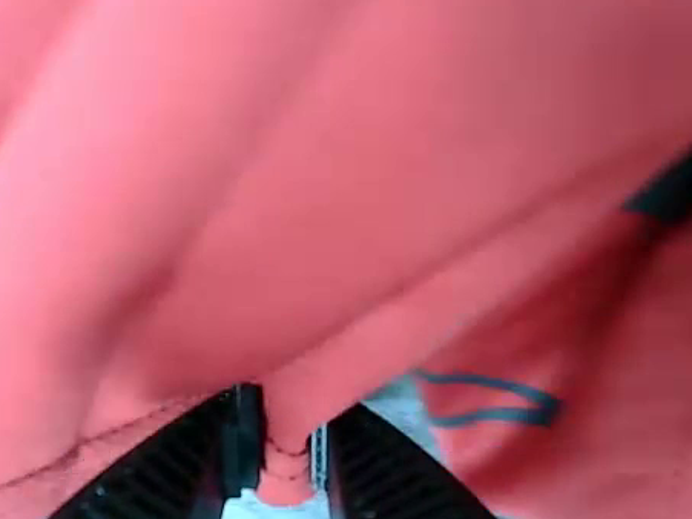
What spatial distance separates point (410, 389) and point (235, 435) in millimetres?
31

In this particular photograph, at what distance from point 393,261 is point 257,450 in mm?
40

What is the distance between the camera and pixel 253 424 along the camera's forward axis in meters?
0.12

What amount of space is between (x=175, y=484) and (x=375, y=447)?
0.102 feet

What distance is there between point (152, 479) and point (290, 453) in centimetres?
2.7

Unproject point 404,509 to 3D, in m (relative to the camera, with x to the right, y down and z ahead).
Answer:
(0.008, 0.034, 0.096)

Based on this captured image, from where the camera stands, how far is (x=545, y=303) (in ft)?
0.37

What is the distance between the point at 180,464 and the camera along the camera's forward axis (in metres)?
0.10

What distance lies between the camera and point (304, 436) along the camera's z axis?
0.12m

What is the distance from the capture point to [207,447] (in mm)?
108

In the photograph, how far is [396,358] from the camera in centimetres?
11.1

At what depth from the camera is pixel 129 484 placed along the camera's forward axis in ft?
0.32

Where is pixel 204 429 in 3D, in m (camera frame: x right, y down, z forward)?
(-0.023, 0.028, 0.112)

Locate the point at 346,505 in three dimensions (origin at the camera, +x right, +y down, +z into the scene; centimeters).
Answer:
(0.0, 3.5, 9.7)

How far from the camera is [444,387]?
0.12 m

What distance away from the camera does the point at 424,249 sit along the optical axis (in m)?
0.10
